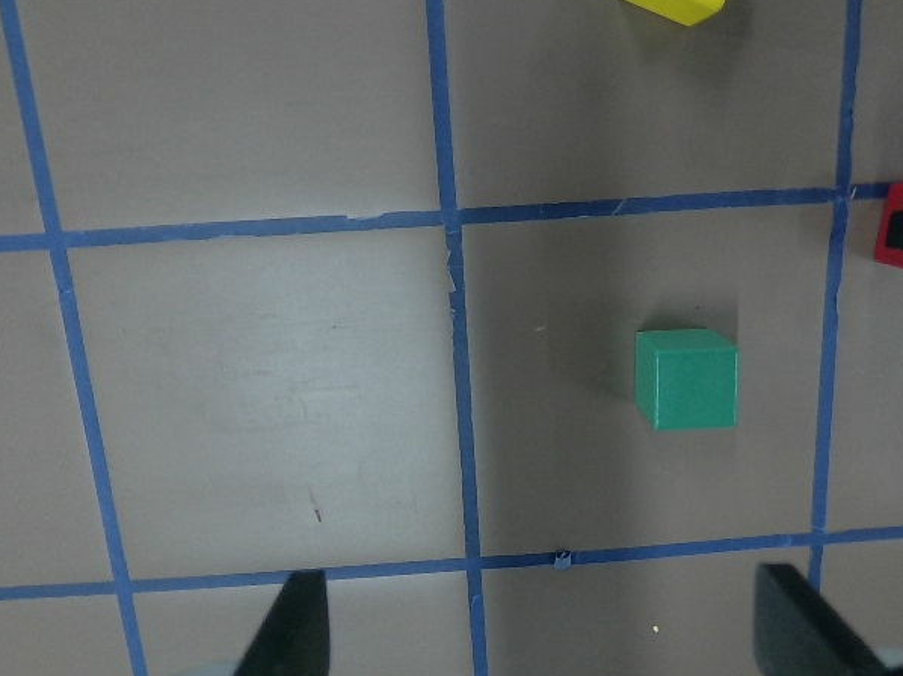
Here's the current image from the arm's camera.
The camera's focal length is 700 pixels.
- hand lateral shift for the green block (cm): 10.5 to the right
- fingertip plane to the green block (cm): 25.0
